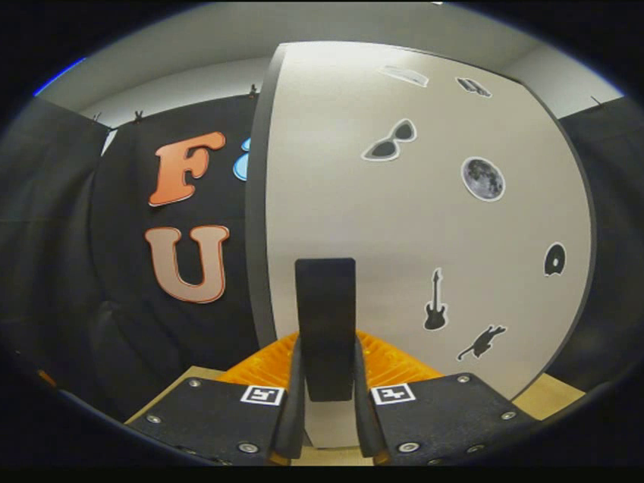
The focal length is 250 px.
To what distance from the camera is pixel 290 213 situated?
16.9 centimetres

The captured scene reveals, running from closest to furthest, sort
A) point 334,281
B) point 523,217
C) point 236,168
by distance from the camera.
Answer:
point 334,281
point 523,217
point 236,168

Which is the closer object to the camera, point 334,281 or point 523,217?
point 334,281

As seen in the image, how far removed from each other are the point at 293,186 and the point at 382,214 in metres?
0.07

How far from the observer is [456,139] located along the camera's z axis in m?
0.17

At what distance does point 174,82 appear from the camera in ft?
2.70

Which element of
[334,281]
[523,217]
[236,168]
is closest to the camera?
[334,281]

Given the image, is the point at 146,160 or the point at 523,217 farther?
the point at 146,160

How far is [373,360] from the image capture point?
0.11 metres

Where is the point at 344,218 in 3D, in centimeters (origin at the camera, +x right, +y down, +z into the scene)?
(1.6, -1.8, 16.8)

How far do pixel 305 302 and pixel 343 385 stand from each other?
0.235 ft

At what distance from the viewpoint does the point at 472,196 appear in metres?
0.17

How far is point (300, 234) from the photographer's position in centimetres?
16.8

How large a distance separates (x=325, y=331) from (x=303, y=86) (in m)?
0.22

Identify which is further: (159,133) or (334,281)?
(159,133)

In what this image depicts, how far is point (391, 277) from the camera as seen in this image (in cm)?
16.8

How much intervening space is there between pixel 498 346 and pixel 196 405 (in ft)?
0.84

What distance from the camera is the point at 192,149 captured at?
0.71 metres

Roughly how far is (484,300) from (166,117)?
3.833 feet

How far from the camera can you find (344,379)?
0.13 metres

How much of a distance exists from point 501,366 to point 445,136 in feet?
0.90

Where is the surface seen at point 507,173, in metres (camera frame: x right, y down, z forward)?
(0.173, -0.072, 0.167)

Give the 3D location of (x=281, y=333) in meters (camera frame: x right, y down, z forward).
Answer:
(-0.030, 0.078, 0.168)
